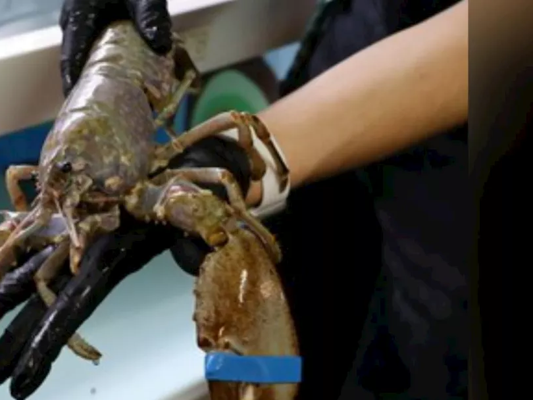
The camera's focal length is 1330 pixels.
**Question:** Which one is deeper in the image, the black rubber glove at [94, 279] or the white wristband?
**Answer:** The white wristband is deeper.

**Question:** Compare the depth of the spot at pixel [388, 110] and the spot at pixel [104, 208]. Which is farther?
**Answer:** The spot at pixel [388, 110] is further away.

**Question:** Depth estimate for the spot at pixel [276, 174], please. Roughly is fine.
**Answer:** Close to 106 centimeters.

